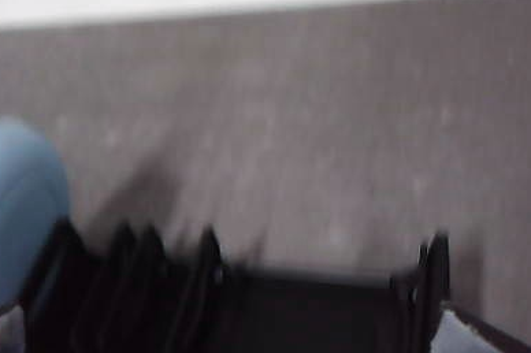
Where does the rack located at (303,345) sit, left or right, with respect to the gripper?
Right.
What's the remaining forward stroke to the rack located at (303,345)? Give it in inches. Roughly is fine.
11 inches.
